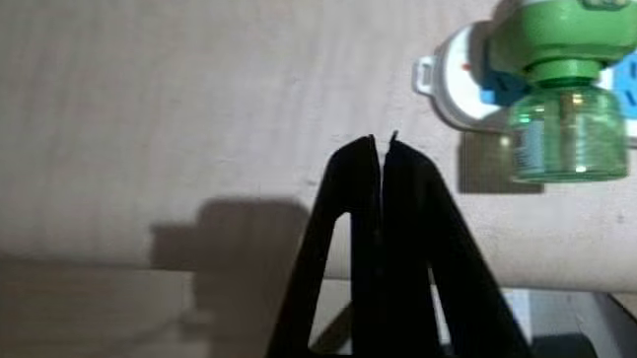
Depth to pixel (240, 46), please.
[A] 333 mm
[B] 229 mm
A
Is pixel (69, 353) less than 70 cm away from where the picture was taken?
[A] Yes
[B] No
B
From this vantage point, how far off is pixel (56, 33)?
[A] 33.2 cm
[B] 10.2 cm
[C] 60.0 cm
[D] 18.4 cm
A
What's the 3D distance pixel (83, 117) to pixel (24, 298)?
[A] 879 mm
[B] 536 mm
A
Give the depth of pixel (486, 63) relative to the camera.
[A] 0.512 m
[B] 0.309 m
B
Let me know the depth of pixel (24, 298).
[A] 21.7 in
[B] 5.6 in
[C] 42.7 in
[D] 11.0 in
C
